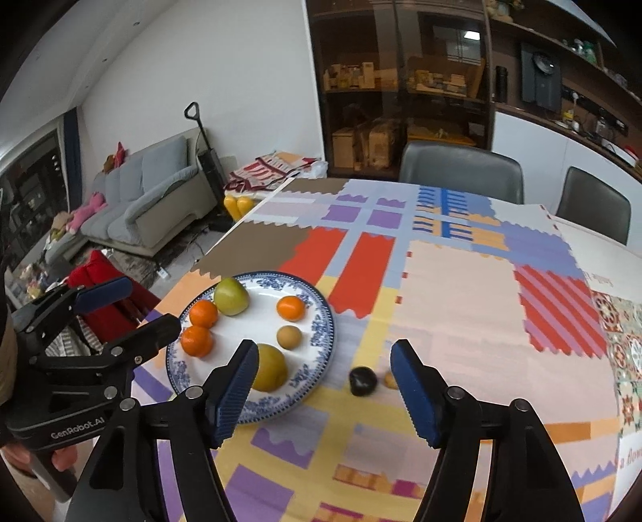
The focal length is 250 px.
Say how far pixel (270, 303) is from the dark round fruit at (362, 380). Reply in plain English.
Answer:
Straight line: 16 cm.
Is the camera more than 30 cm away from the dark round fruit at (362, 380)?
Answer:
no
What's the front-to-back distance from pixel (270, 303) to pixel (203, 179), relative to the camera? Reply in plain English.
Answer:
Pixel (203, 179) is 148 cm farther back.
